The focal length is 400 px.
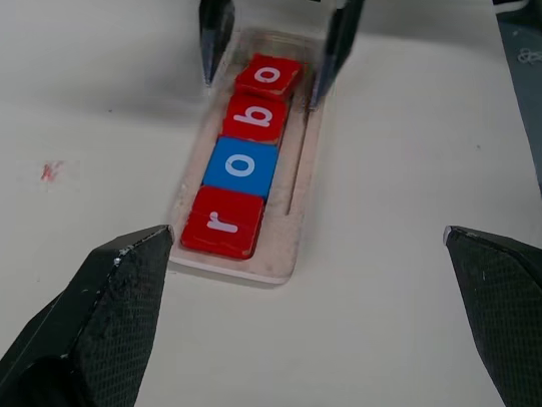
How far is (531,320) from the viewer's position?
0.220 feet

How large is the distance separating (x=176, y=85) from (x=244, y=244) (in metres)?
0.11

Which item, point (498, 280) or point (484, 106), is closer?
point (498, 280)

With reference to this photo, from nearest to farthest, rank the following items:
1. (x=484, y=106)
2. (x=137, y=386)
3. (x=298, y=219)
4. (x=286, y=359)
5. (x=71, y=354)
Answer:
(x=71, y=354) → (x=137, y=386) → (x=286, y=359) → (x=298, y=219) → (x=484, y=106)

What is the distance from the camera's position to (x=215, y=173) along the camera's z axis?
0.19m

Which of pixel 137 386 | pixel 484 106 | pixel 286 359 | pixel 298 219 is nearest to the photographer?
pixel 137 386

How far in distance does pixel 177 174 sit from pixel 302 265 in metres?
0.07

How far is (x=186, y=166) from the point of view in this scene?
0.20 m

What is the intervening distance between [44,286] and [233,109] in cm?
12.1

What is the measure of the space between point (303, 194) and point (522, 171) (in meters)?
0.12

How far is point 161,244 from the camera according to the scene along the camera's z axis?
92 mm

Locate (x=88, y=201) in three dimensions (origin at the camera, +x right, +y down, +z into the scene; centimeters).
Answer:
(-8.3, -0.1, 18.1)

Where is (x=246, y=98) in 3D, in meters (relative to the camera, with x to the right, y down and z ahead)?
(-0.013, -0.057, 0.214)

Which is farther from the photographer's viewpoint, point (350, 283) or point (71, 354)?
point (350, 283)

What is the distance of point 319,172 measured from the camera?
8.00 inches

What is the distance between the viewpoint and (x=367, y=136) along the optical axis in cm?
21.9

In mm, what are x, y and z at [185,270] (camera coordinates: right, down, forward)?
(-36, 28, 169)

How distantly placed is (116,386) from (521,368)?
0.07m

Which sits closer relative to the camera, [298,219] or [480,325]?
[480,325]

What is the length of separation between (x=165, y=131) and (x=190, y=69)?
1.93 inches

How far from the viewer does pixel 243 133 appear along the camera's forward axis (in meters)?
0.20

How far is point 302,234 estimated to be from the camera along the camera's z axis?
184mm

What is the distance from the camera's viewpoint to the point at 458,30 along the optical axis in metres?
0.28
